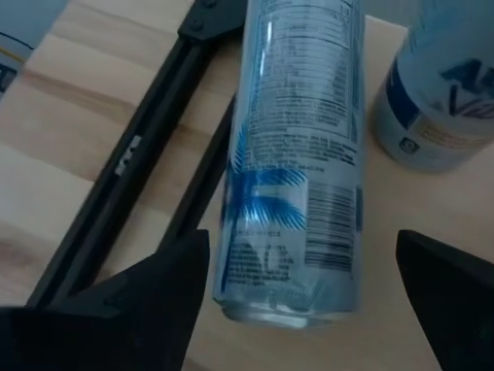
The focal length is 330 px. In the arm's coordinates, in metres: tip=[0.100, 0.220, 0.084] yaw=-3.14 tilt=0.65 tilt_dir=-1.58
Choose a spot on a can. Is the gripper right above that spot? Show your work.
Can: at (292, 166)
Spot straight below the gripper: (308, 246)
Gap right in the picture ≈ -0.005 m
Gap up in the picture ≈ 0.026 m
Picture right, in the arm's axes = (cos(yaw), sin(yaw)) = (cos(-3.14), sin(-3.14)) = (-1.000, -0.002)
Picture up, in the arm's axes = (-sin(yaw), cos(yaw)) = (0.002, -1.000)
Move = gap right * picture right + gap up * picture up = -0.005 * (-1.000, -0.002) + 0.026 * (0.002, -1.000) = (0.005, -0.026) m
New position = tip + move = (0.100, 0.220) + (0.005, -0.026) = (0.105, 0.194) m
Distance to move = sqrt(0.005^2 + (-0.026)^2) = 0.026 m
Lined up (within 0.02 m)? 0.026 >= 0.02, so no
